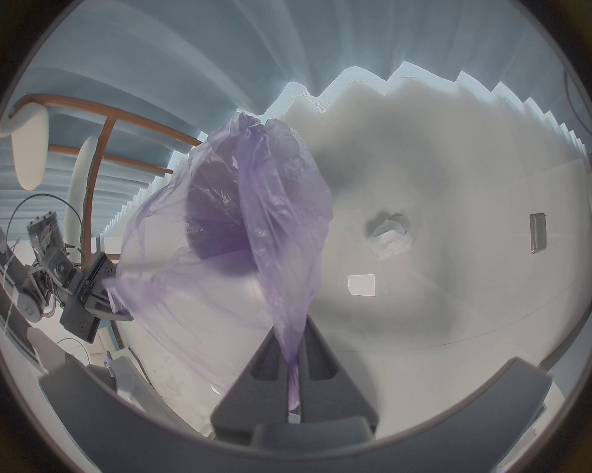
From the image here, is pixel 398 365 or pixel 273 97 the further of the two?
pixel 273 97

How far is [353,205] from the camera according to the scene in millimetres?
383

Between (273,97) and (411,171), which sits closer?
(411,171)

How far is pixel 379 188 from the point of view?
1.179 feet

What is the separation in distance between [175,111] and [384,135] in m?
0.600

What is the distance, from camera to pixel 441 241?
30.5cm

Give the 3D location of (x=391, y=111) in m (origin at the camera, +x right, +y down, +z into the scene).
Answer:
(0.271, -0.354, 0.334)

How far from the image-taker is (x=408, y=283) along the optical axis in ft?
1.100

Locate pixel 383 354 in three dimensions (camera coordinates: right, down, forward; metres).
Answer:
(0.247, 0.327, 0.349)

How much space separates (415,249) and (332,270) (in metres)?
0.215

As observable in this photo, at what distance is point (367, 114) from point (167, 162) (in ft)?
2.900

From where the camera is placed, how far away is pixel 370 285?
0.369 m

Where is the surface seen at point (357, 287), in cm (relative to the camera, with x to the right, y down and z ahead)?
(15.9, 12.6, 38.0)

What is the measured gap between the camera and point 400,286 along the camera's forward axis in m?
0.342

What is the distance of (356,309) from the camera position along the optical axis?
379mm

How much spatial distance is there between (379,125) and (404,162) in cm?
12.6

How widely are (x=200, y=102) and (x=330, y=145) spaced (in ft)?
1.397

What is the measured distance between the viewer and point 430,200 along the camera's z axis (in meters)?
0.314

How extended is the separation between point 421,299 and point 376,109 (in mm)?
528

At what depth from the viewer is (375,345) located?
14.09 inches
